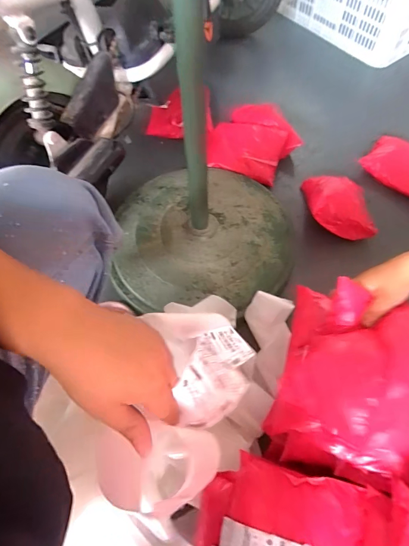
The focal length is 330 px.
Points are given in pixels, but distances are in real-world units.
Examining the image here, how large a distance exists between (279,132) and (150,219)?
454mm

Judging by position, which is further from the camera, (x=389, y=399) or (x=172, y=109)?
(x=172, y=109)

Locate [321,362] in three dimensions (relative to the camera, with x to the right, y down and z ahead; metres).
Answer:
(0.155, 0.115, 0.428)

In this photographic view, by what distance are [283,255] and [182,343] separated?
384mm

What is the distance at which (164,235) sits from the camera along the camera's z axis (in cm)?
76.8

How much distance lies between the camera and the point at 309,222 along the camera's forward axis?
86.8 centimetres

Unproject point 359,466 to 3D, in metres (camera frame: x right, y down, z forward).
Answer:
(0.210, 0.259, 0.445)

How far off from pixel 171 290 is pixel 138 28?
2.201 feet

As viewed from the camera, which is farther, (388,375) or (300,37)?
(300,37)

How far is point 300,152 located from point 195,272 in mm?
560

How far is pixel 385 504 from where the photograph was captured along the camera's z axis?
396 millimetres

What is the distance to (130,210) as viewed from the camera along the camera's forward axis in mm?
825

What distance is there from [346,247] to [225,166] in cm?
40.4

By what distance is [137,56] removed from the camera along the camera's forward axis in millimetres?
720

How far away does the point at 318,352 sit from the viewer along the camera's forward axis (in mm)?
435

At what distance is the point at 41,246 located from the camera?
14.62 inches

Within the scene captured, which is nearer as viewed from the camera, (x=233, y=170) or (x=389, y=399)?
(x=389, y=399)

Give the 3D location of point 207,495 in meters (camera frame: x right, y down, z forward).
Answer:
(0.007, 0.311, 0.491)

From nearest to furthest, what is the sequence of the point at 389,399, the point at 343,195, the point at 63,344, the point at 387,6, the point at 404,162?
the point at 63,344 < the point at 389,399 < the point at 343,195 < the point at 404,162 < the point at 387,6

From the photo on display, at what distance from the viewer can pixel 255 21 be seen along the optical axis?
1267 millimetres

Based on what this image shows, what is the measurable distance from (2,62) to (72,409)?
57.3 cm

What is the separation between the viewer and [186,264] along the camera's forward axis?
0.73 metres

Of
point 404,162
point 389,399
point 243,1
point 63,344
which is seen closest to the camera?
point 63,344
